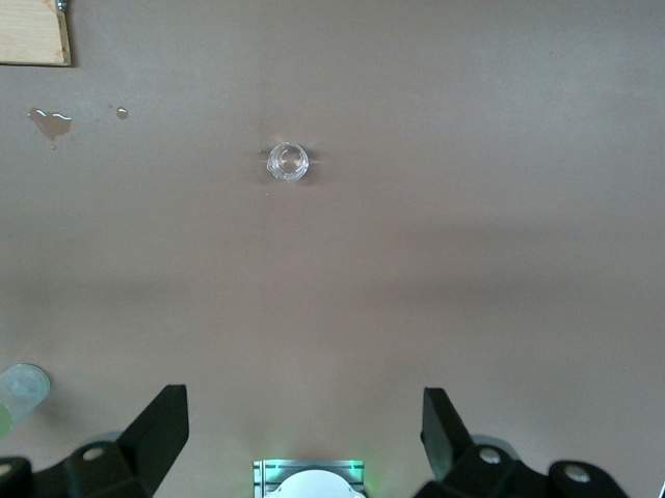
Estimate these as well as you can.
Work out which of pixel (73, 469) and pixel (379, 274) is closer to the camera.
1) pixel (379, 274)
2) pixel (73, 469)
2

Find the distance between pixel (214, 188) and the camera.
1) 257.7 cm
2) 120.8 cm
3) 56.6 cm
4) 549.9 cm
3

Camera-to-pixel (103, 203) range?
1) 13.9 cm
2) 28.0 cm
3) 6.9 cm
4) 56.7 cm
4

How far is pixel (429, 162) located from pixel (26, 438)?
1) 132.1 cm
2) 80.1 cm
3) 217.8 cm
4) 359.2 cm
2

Which is further off, pixel (429, 162) or pixel (258, 404)?
1) pixel (429, 162)
2) pixel (258, 404)
2

What's the range from the camera to pixel (26, 438)?
1) 145.6 cm
2) 67.7 cm
2

What is the distance between pixel (258, 404) and pixel (103, 203), measured point to point?
1) 178.6 cm
2) 39.6 cm
3) 84.1 cm
4) 379.4 cm
2

